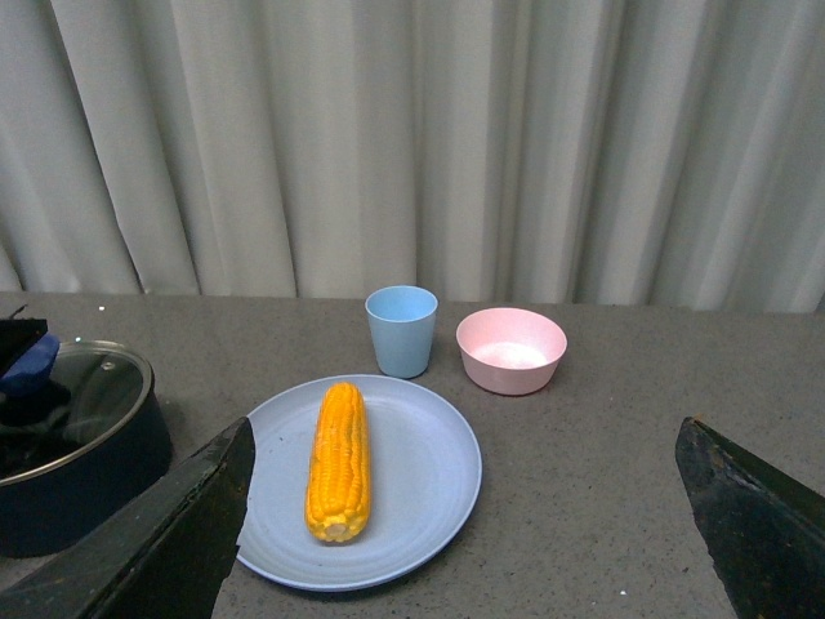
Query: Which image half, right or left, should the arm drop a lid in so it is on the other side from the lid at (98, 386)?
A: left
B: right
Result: B: right
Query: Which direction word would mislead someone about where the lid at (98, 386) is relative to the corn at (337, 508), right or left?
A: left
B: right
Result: B: right
